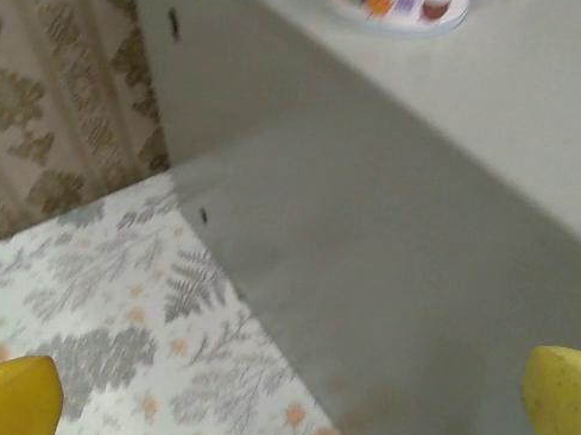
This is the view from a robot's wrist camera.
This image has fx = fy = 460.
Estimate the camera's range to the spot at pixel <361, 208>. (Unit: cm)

Roughly 22.4 cm.

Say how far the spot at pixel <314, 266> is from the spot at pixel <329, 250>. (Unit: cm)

That's roughly 3.3 cm.

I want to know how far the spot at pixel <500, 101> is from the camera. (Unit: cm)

About 17.3 cm.

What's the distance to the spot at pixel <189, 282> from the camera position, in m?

Its depth is about 0.515 m.

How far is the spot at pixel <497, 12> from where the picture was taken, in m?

The camera is 0.216 m from the spot at pixel <497, 12>.

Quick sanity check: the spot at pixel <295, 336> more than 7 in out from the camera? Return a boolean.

true

